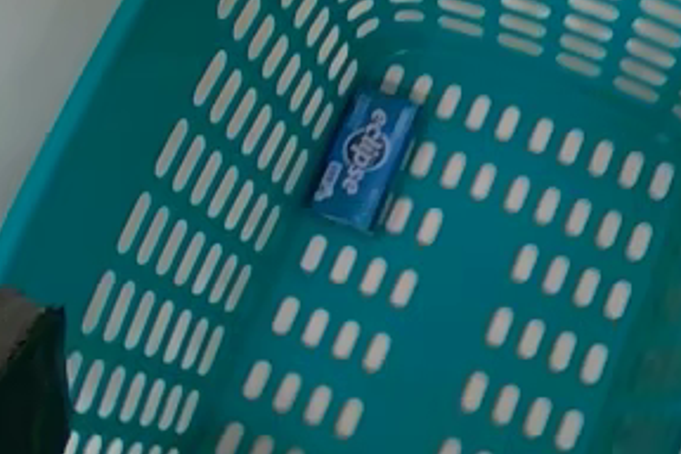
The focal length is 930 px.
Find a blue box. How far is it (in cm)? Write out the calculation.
Location: (362, 157)
Opposite edges: (341, 223), (388, 94)
Apparent size = √((388 - 341)² + (223 - 94)²) = 137 px
True size ≈ 7.6 cm
Depth = focal length × true size / apparent size = 930 × 7.6 / 137 = 51.6 cm
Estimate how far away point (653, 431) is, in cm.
37.4
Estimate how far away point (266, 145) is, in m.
0.446
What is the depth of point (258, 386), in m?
0.485
